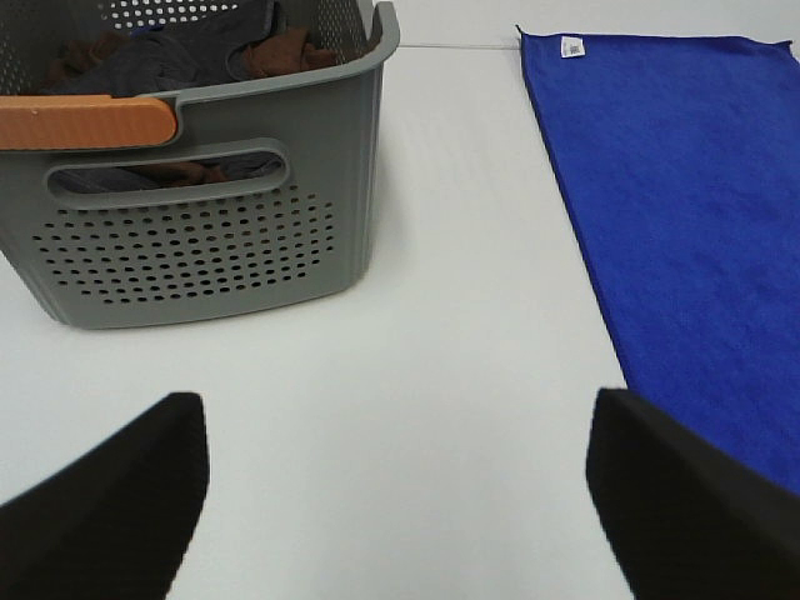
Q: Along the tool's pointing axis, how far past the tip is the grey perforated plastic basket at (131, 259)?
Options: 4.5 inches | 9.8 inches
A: 9.8 inches
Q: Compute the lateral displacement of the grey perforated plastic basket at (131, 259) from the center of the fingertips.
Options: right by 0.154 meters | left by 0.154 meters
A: left by 0.154 meters
